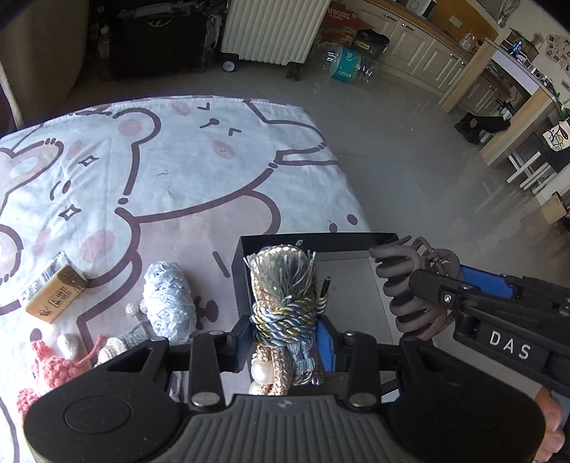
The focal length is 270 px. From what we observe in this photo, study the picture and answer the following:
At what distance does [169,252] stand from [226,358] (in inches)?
8.77

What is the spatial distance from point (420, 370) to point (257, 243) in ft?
0.674

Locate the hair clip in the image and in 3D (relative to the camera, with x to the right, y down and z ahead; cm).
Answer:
[406,285], at (8.1, 1.7, 16.3)

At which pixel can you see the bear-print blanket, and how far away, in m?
[160,171], 0.331 m

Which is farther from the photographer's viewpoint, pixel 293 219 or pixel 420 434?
pixel 293 219

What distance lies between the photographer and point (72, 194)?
0.901ft

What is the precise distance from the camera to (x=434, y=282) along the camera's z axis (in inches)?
5.31

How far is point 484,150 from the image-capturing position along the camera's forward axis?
4.120 ft

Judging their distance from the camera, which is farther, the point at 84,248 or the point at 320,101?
the point at 320,101

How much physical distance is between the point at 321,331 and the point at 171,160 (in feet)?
1.112

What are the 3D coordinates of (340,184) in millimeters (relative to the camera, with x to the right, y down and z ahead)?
(94, -126, 422)

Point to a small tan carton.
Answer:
(53,294)

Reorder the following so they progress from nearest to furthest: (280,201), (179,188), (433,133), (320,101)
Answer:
(179,188), (280,201), (320,101), (433,133)

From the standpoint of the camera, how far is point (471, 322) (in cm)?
9.8

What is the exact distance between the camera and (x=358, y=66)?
0.935m

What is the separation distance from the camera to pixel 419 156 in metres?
0.921

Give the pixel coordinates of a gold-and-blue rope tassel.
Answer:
(283, 285)

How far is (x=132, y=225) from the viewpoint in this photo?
0.935 feet

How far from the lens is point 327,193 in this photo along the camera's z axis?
40.1cm

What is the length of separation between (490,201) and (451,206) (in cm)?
46.2

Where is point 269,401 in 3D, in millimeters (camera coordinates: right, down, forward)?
(-4, 35, 60)

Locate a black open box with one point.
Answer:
(306,239)
